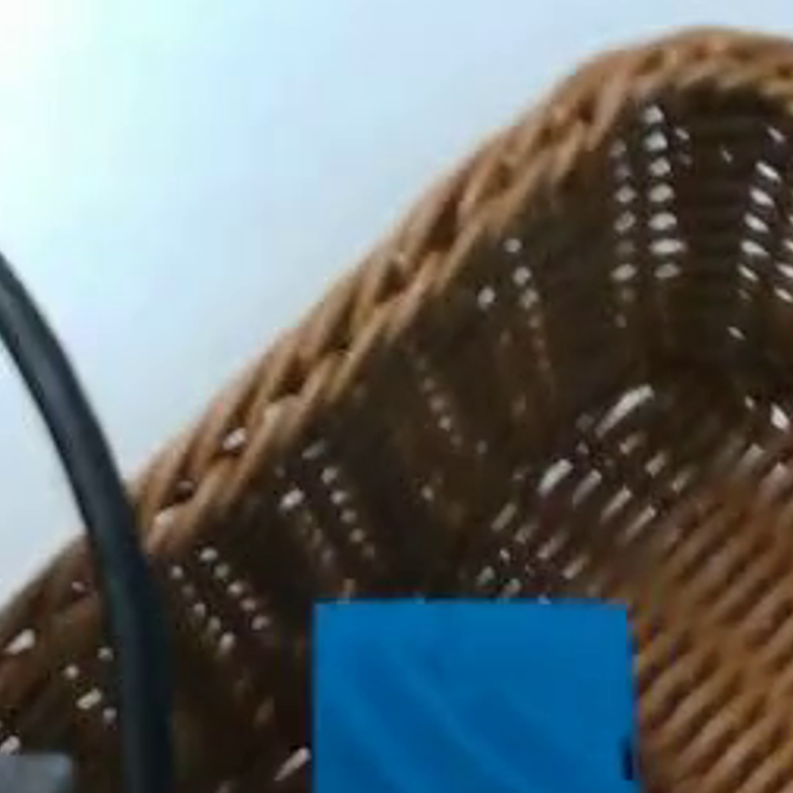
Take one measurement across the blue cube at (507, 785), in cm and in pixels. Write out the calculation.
Actual size ~ 5.1 cm
Edges: (313, 785), (637, 785)
Size in the image = 637 - 313 = 324 px
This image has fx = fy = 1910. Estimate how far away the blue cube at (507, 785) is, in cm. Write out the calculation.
Depth = focal length * actual size / size in the image = 1910 * 5.1 / 324 = 30.1 cm
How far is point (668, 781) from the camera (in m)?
0.356
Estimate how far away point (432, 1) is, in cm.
47.9
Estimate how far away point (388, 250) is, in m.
0.337
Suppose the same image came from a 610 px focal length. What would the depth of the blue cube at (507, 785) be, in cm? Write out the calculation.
Depth = focal length * actual size / size in the image = 610 * 5.1 / 324 = 9.6 cm
